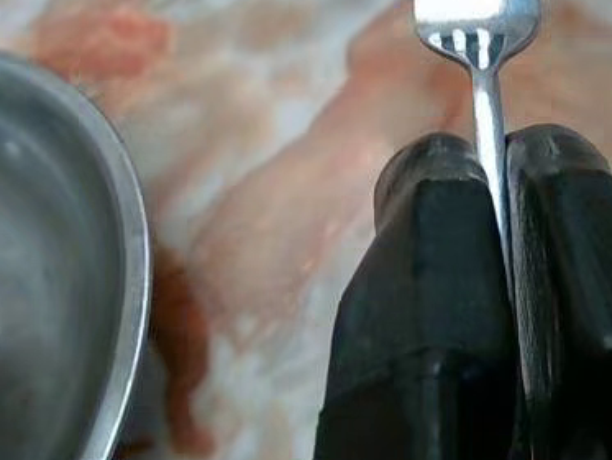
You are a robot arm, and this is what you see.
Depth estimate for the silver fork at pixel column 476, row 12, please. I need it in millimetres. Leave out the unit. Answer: 115
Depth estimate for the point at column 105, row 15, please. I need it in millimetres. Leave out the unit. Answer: 253
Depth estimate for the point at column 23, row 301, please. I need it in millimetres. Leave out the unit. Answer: 182
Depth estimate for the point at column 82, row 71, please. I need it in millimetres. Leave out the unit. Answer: 236
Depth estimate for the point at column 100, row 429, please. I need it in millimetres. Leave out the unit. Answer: 131
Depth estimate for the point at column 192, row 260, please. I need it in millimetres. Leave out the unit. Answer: 186
